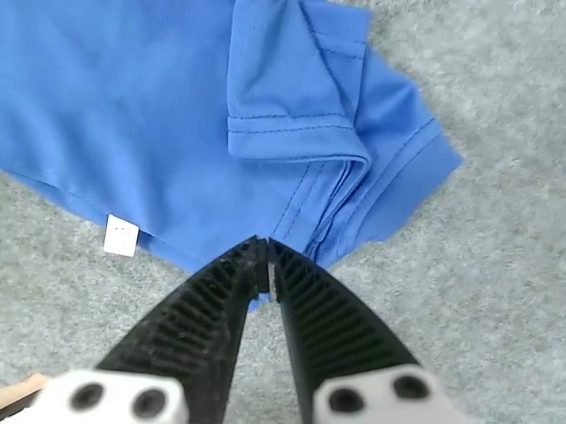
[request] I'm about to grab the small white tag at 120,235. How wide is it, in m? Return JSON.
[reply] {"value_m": 0.016}
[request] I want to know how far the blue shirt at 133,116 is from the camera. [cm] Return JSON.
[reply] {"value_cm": 19.0}
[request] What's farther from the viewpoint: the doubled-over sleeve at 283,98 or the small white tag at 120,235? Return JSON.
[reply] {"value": "small white tag"}
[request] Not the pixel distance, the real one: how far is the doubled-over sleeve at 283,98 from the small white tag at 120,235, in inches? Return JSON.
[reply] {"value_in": 4.3}
